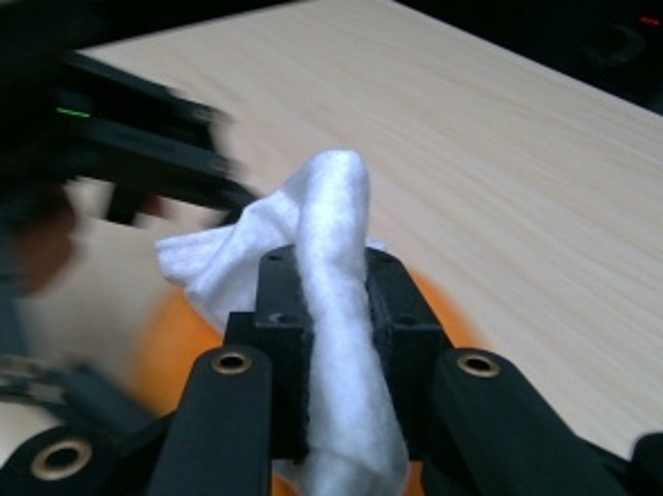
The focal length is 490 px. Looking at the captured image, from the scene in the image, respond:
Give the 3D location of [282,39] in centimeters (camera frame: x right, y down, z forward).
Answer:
(-5.5, -22.9, 53.1)

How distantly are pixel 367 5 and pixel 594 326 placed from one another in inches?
19.70

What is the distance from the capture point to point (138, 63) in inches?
18.10

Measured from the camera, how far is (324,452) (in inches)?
2.87

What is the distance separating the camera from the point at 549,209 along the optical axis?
361 millimetres

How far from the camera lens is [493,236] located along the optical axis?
0.335m

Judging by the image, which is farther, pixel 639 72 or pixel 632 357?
pixel 639 72

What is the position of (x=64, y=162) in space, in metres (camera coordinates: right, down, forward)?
(-0.081, -0.026, 0.140)

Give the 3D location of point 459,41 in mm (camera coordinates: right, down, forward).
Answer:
(142, -233, 569)

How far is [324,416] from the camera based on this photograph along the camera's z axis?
2.95 inches

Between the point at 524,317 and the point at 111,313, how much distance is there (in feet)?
0.755

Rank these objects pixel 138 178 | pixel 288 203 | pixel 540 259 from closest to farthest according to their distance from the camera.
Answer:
1. pixel 288 203
2. pixel 138 178
3. pixel 540 259

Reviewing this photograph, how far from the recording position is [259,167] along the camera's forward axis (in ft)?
1.183

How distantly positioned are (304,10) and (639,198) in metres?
0.424

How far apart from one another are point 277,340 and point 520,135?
40.8 cm

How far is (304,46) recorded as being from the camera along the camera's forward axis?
52.3cm

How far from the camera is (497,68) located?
0.524 m

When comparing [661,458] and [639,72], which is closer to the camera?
[661,458]

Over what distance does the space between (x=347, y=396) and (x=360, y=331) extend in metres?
0.012

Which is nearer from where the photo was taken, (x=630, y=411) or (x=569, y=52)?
(x=630, y=411)

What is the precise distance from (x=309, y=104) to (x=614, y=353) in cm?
29.5

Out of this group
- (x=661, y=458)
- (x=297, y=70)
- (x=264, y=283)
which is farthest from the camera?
(x=297, y=70)

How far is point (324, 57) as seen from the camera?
506 millimetres
